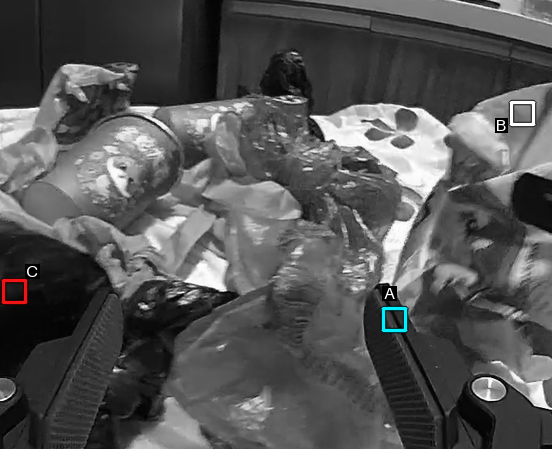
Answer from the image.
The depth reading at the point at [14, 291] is 13.1 cm.
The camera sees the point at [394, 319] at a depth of 10.5 cm.
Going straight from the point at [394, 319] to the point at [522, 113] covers 10.3 cm.
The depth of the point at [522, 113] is 15.7 cm.
